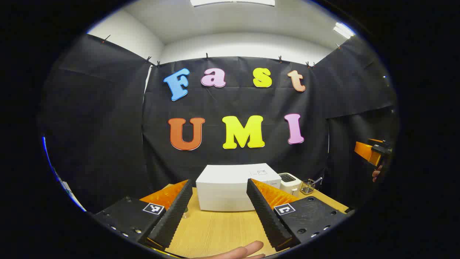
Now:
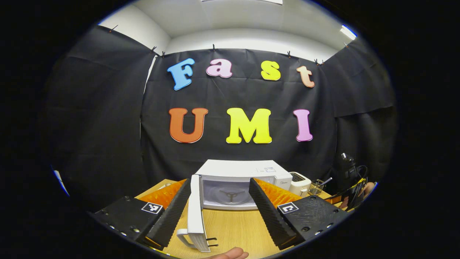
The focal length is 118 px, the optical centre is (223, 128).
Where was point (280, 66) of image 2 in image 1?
[271, 73]
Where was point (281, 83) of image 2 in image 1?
[273, 89]
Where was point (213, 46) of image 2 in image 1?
[206, 55]
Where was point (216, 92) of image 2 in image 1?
[211, 101]
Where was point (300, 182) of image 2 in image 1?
[291, 182]
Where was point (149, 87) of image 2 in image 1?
[147, 98]
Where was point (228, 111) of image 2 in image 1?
[223, 119]
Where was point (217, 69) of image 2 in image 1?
[212, 79]
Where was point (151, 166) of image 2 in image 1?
[155, 173]
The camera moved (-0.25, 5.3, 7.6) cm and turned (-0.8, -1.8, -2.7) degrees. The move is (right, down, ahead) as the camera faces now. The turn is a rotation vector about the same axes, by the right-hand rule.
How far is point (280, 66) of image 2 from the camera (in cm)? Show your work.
Same point in image 1: (271, 73)
Lens distortion: too large to triangulate
Depth ≈ 89.9 cm
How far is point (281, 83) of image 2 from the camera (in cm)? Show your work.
Same point in image 1: (273, 89)
Lens distortion: too large to triangulate
Depth ≈ 87.8 cm
